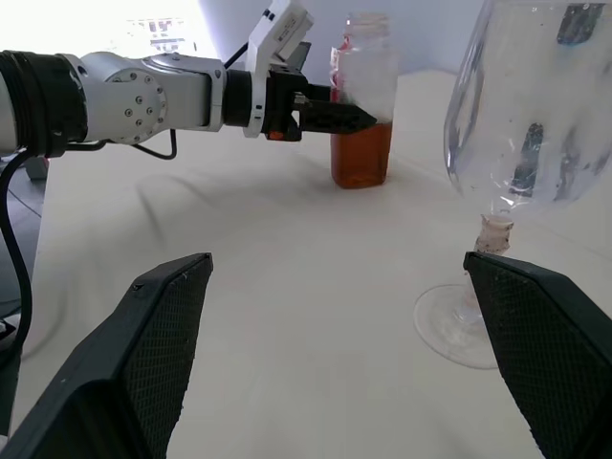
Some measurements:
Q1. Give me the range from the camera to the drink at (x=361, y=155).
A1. 0.369 m

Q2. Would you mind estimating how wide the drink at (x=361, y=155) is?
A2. 0.058 m

